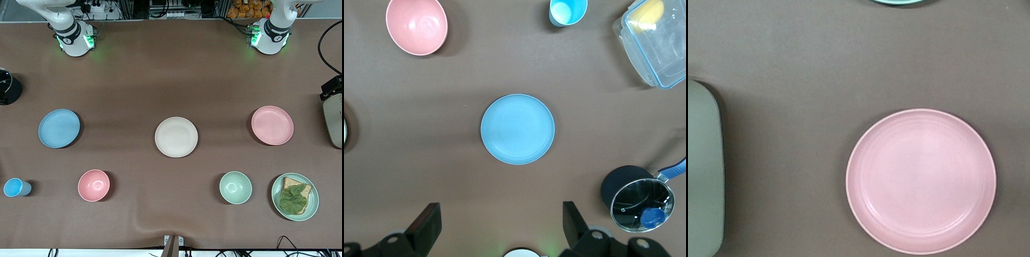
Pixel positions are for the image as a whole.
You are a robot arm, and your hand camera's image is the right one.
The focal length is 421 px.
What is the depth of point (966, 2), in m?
0.546
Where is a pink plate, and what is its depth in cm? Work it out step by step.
Position in the image: (921, 181)
Endpoints: (846, 181), (996, 181)
Size in pixels = 996 - 846 = 150 px
Physical size: about 20.2 cm
Depth = focal length * physical size / size in pixels = 421 * 20.2 / 150 = 56.7 cm
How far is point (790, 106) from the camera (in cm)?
56.3
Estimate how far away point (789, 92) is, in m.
0.560
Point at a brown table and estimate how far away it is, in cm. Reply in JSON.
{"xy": [765, 3], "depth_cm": 54.1}
